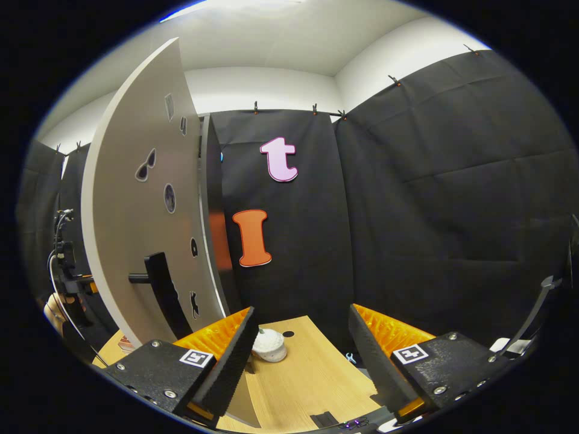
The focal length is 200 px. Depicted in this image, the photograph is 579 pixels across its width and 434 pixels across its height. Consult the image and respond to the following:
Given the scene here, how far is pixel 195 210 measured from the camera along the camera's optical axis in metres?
0.399

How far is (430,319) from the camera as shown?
570 mm

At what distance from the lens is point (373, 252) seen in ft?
3.091

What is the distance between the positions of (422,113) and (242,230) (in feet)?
3.524

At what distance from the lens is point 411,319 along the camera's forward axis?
2.204 ft

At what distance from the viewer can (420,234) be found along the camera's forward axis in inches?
26.93

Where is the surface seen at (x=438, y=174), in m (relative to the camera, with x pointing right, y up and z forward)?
(0.579, 0.194, 0.574)

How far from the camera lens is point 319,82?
168.1 centimetres

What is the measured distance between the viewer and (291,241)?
3.307ft

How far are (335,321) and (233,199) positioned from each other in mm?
1021

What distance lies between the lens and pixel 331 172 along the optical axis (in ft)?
3.535

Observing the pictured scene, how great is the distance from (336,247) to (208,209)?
2.597 feet

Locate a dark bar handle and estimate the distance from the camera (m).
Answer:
(163, 289), 0.119 m

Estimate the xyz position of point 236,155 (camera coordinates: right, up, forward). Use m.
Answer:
(-0.290, 0.374, 0.969)

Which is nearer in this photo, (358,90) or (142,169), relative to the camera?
(142,169)

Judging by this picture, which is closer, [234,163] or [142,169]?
[142,169]

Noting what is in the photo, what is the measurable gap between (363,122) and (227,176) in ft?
2.756

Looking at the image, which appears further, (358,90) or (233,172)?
(358,90)
